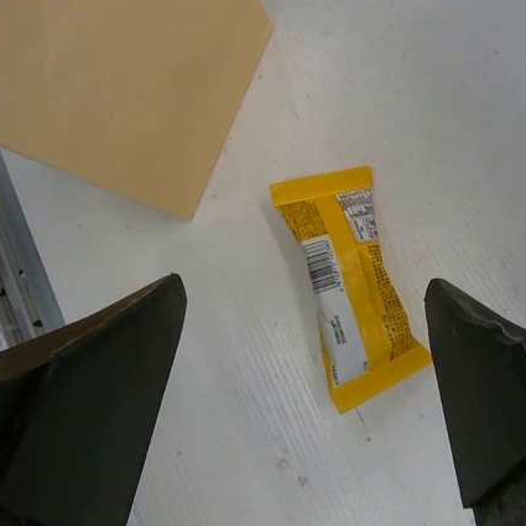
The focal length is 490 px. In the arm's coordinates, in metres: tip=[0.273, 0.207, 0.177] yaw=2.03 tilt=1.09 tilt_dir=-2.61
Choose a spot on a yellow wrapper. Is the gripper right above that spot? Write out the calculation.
Yellow wrapper: pixel (371, 352)
Spot straight below the gripper: (345, 309)
Error right in the picture ≈ 0.014 m
Error up in the picture ≈ -0.024 m
Picture right, in the arm's axes = (cos(yaw), sin(yaw)) = (cos(2.03), sin(2.03)) = (-0.443, 0.896)
Picture up, in the arm's axes = (-sin(yaw), cos(yaw)) = (-0.896, -0.443)
Move = error right × picture right + error up × picture up = 0.014 × (-0.443, 0.896) + (-0.024) × (-0.896, -0.443) = (0.015, 0.023) m
Goal = tip + move = (0.273, 0.207) + (0.015, 0.023) = (0.288, 0.230) m
Length of the move = √(0.015² + 0.023²) = 0.027 m
Lined up (within 0.02 m)? 0.027 ≥ 0.02, so no
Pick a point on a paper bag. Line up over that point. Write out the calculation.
Paper bag: pixel (94, 52)
Spot straight below the gripper: (345, 309)
Error right in the picture ≈ -0.096 m
Error up in the picture ≈ 0.102 m
Picture right, in the arm's axes = (cos(yaw), sin(yaw)) = (cos(2.03), sin(2.03)) = (-0.443, 0.896)
Picture up, in the arm's axes = (-sin(yaw), cos(yaw)) = (-0.896, -0.443)
Move = error right × picture right + error up × picture up = -0.096 × (-0.443, 0.896) + 0.102 × (-0.896, -0.443) = (-0.049, -0.131) m
Goal = tip + move = (0.273, 0.207) + (-0.049, -0.131) = (0.224, 0.076) m
Length of the move = √((-0.049)² + (-0.131)²) = 0.140 m
Lined up already (within 0.02 m)? 0.140 ≥ 0.02, so no
